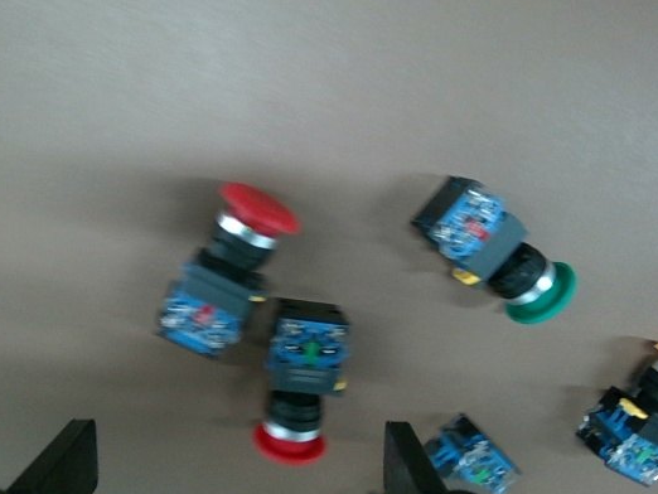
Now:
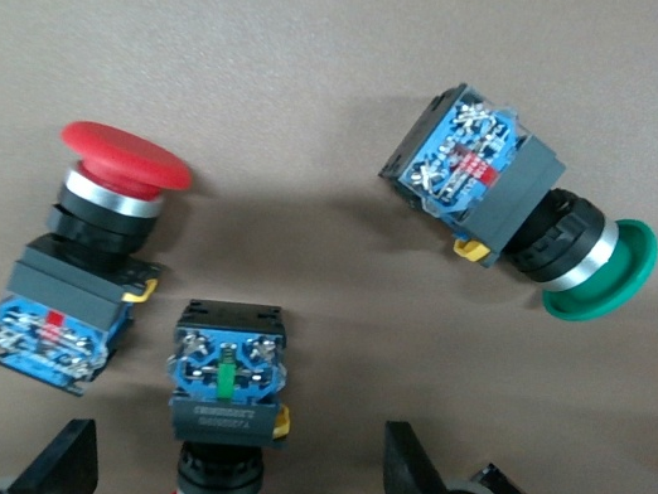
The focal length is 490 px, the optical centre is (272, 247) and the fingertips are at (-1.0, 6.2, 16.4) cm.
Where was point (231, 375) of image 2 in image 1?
[314, 350]
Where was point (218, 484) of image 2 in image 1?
[297, 418]
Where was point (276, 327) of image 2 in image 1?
[342, 319]
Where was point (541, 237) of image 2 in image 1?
[509, 273]
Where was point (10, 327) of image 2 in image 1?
[174, 314]
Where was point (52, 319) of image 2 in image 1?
[205, 310]
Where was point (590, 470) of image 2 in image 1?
[524, 418]
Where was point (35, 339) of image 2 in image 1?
[190, 322]
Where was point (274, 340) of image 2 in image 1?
[344, 329]
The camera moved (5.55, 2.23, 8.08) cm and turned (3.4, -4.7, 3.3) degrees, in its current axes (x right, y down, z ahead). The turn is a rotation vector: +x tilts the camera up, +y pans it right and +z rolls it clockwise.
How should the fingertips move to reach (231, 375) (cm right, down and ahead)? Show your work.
Same point in image 1: (314, 350)
Lens distortion: small
Corrected for the turn = (314, 350) rotated by (-3.4, 4.7, -3.3) degrees = (363, 378)
Parallax in x = 363 - 231 = 132 px
Pixels from centre = 363 - 272 = 91 px
Depth = (focal length × move right - pixels from centre × move ahead) / parallax = (490 × 5.55 - 91 × 8.08) / 132 = (2719.5 - 735.28) / 132 = 1984.22 / 132 = 15.0 cm
Right of the camera = (x - centre x) × depth / focal length = (231 - 272) × 15.0 / 490 = -1.3 cm
Down from the camera = (y - centre y) × depth / focal length = (375 - 247) × 15.0 / 490 = 3.9 cm
Offset = (right, down, depth) - fingertips = (-1.3, 3.9, 15.0) - (-1.0, 6.2, 16.4) = (-0.3, -2.3, -1.4) cm
Is that point where the fingertips would close? no
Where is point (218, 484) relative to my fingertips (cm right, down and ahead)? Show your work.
Same point in image 1: (297, 418)
Lens distortion: small
Corrected for the turn = (297, 418) rotated by (-3.4, 4.7, -3.3) degrees = (350, 450)
Parallax in x = 350 - 218 = 132 px
Pixels from centre = 350 - 272 = 78 px
Depth = (focal length × move right - pixels from centre × move ahead) / parallax = (490 × 5.55 - 78 × 8.08) / 132 = (2719.5 - 630.24) / 132 = 2089.26 / 132 = 15.8 cm
Right of the camera = (x - centre x) × depth / focal length = (218 - 272) × 15.8 / 490 = -1.7 cm
Down from the camera = (y - centre y) × depth / focal length = (484 - 247) × 15.8 / 490 = 7.6 cm
Offset = (right, down, depth) - fingertips = (-1.7, 7.6, 15.8) - (-1.0, 6.2, 16.4) = (-0.7, 1.4, -0.6) cm
Is that point where the fingertips would close? maybe
